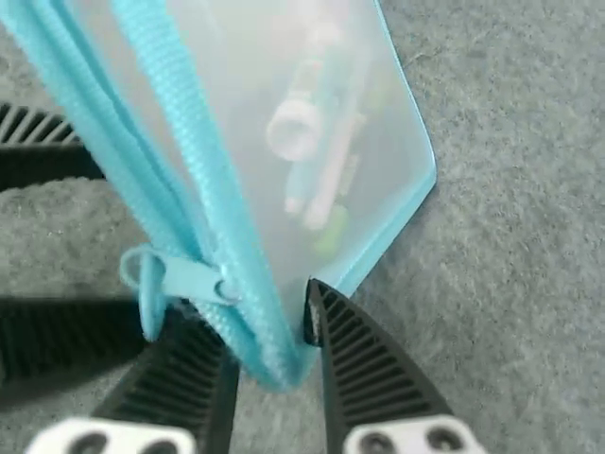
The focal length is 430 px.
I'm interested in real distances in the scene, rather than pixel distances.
Q: Point [418, 54] and point [179, 364]: distance? Answer in a sentence.
A: The Euclidean distance from point [418, 54] to point [179, 364] measures 255 mm.
Q: Depth estimate for point [509, 67], please. Answer in a sentence.
A: Relative to the camera, point [509, 67] sits at a depth of 291 mm.
Q: Depth difference? point [440, 277] vs. point [179, 364]. Answer in a sentence.
A: In this image, point [440, 277] is behind point [179, 364] by roughly 157 mm.
